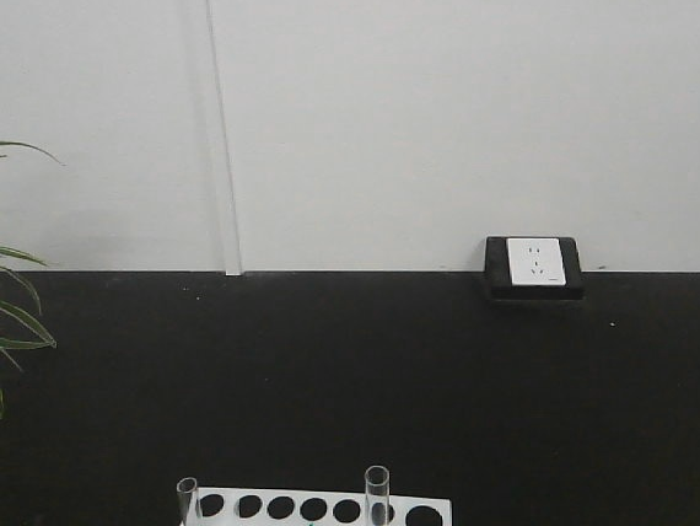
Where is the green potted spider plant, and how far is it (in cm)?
(47, 342), 86.7 cm
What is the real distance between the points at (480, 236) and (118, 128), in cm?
61.4
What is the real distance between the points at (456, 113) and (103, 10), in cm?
54.1
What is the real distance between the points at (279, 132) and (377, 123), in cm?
15.5
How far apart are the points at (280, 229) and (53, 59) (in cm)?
42.4
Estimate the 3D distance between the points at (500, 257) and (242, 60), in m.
0.51
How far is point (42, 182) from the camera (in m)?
0.99
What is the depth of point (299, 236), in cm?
103.1
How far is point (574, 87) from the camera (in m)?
0.92
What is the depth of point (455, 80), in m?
0.92
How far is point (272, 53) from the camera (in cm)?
90.1
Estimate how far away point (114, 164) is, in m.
0.99
